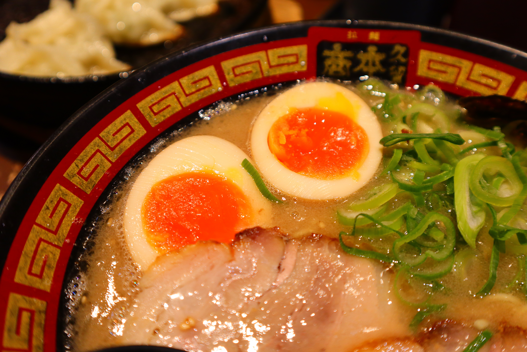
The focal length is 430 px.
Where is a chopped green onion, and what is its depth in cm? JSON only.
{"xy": [467, 200], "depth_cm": 13.1}
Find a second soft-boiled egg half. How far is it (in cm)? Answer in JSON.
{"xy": [192, 199], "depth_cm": 13.6}
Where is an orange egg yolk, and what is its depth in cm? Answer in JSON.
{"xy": [193, 211], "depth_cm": 13.4}
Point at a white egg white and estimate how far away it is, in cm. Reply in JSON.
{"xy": [186, 163], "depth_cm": 14.2}
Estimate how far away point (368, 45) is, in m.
0.160
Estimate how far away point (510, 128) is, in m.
0.153
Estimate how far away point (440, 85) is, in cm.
16.4
